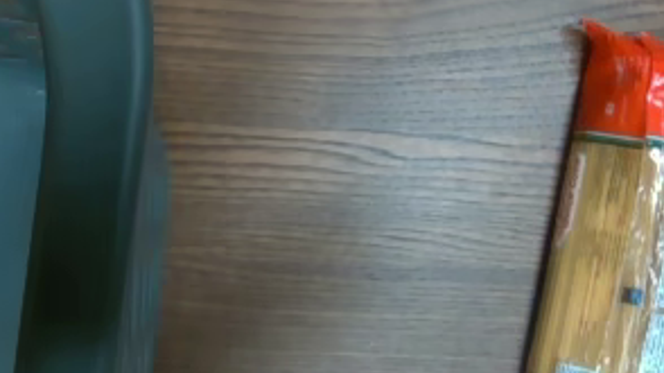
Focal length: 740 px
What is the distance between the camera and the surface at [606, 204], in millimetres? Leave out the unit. 365
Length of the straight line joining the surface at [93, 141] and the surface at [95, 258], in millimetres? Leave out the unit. 21
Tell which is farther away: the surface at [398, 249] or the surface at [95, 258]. surface at [398, 249]
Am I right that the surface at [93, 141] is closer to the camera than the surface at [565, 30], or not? Yes.
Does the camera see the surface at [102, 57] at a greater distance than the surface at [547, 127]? No.
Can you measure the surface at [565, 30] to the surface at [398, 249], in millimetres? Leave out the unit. 152
